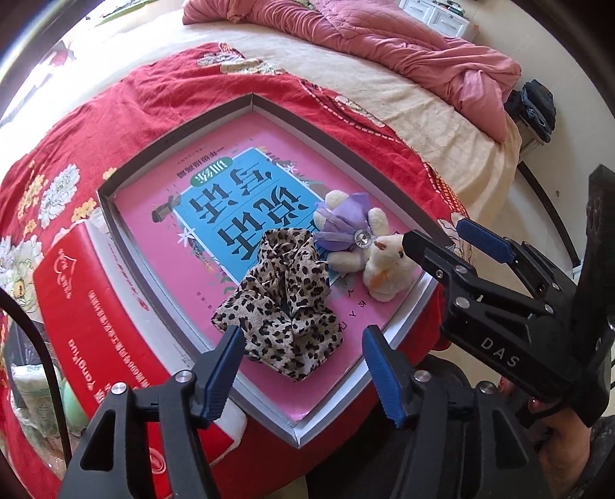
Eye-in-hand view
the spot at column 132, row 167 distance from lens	18.5 cm
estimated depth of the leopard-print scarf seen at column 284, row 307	16.7 cm
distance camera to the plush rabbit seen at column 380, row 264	17.1 cm
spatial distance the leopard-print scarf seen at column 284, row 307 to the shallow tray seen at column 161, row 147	21.9 cm
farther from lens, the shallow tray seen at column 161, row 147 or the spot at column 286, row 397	the shallow tray seen at column 161, row 147
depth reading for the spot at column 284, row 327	15.3 cm
